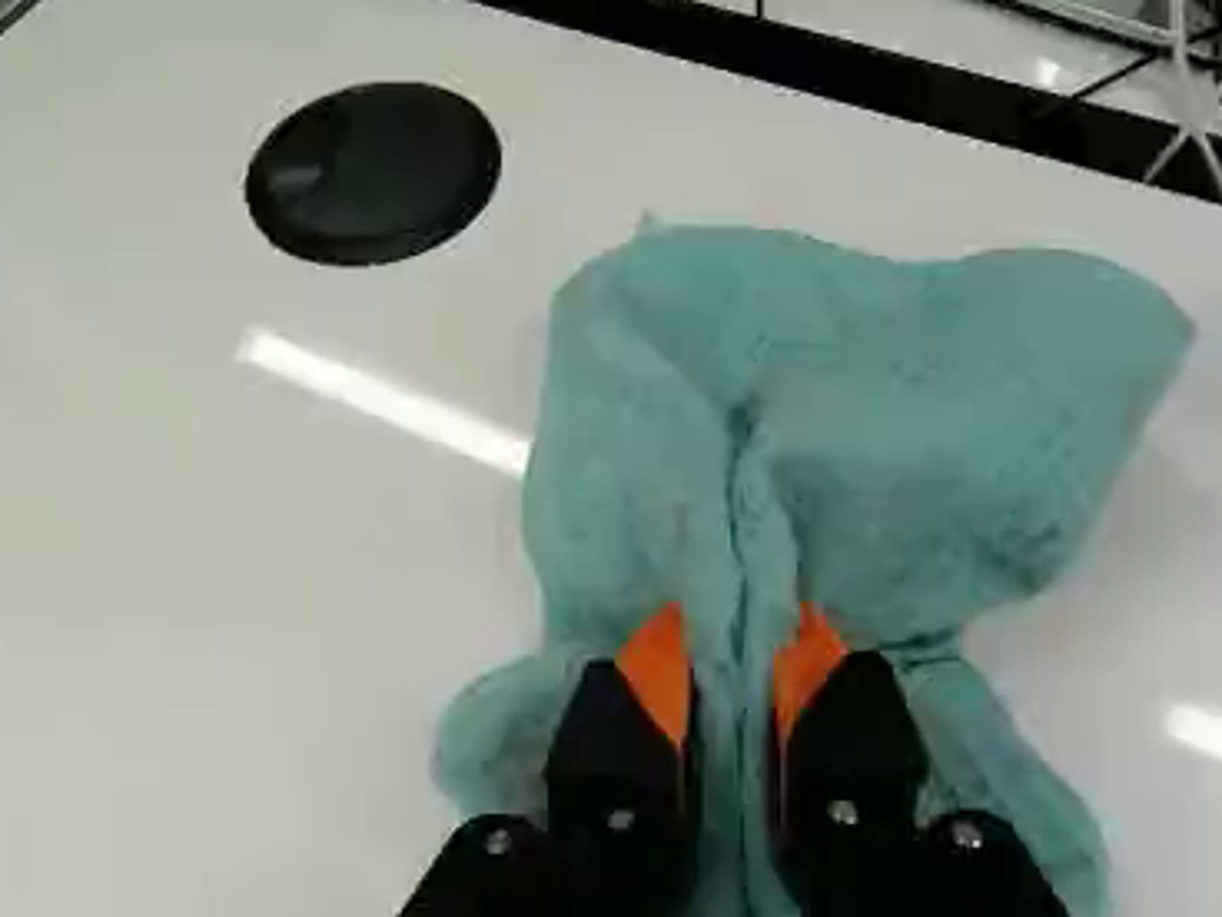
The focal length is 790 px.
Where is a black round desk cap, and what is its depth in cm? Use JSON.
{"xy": [380, 167], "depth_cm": 28.4}
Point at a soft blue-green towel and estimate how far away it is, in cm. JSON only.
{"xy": [815, 353], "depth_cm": 17.9}
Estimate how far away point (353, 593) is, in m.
0.219
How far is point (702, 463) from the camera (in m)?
0.162
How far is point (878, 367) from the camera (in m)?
0.176
